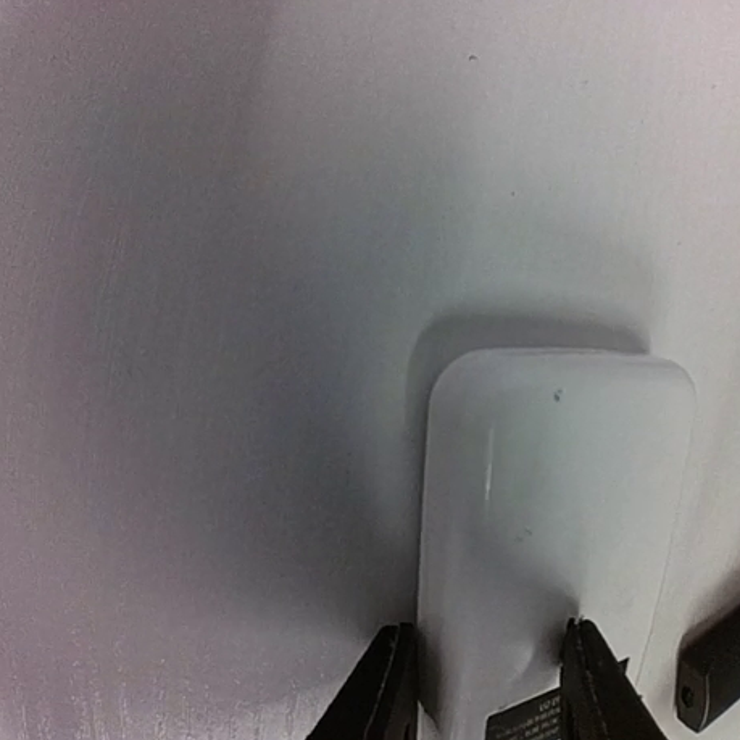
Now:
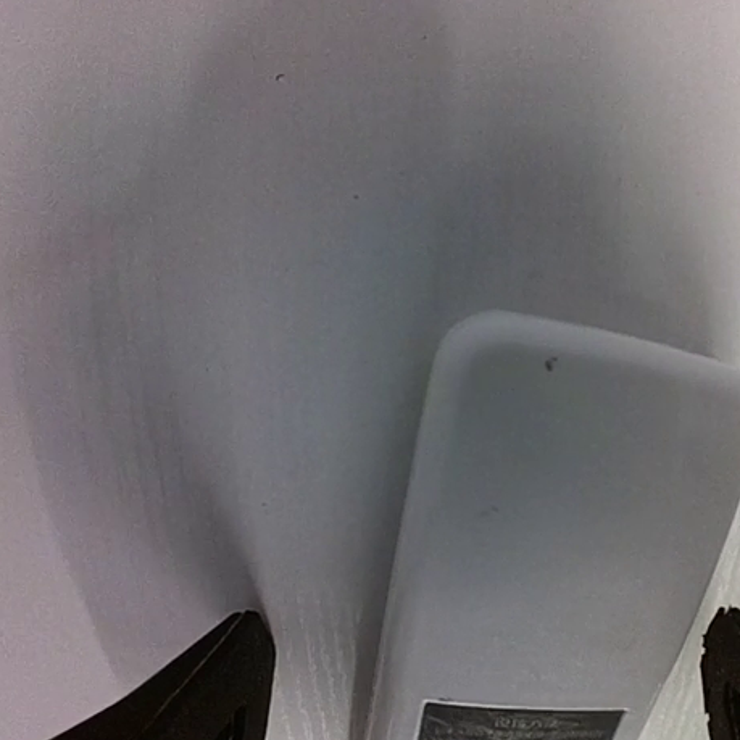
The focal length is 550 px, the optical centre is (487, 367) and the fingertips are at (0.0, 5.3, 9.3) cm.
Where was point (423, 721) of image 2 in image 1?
[486, 734]
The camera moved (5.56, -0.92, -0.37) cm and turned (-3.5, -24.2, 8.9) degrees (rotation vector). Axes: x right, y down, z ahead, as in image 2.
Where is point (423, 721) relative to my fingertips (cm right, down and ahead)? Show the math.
Same point in image 1: (486, 734)
Lens distortion: large, but it has little effect on this depth
With the camera's turn undone = (486, 734) rotated by (3.5, 24.2, -8.9) degrees = (789, 703)
Parallax in x = 789 - 423 = 366 px
Pixels from centre = 789 - 487 = 302 px
Depth = (focal length * move right - pixels from centre * move ahead) / parallax = (550 * 5.56 - 302 * (-0.37)) / 366 = (3058 - (-111.74)) / 366 = 3169.74 / 366 = 8.7 cm
Right of the camera: about -1.2 cm
Down from the camera: about 6.5 cm
From the fingertips = (right, down, depth) - fingertips = (-1.2, 6.5, 8.7) - (0.0, 5.3, 9.3) = (-1.2, 1.2, -0.6) cm
Between the fingers? yes
